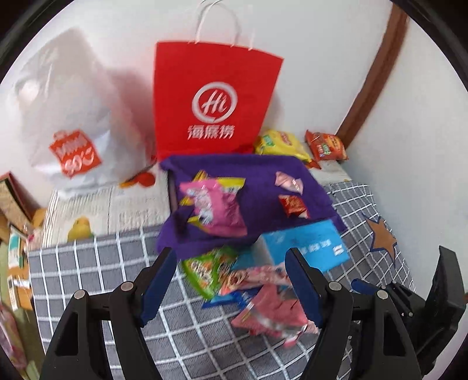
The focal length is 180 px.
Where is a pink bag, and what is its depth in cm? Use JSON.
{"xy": [216, 210], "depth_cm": 26.5}
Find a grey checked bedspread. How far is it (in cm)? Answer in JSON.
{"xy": [102, 262], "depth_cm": 22.1}
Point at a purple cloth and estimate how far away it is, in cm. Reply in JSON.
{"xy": [257, 181], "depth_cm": 41.0}
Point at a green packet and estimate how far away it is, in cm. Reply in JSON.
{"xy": [204, 271], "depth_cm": 23.5}
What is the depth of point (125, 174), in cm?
32.3
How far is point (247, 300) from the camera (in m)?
0.22
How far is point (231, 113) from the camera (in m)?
0.33
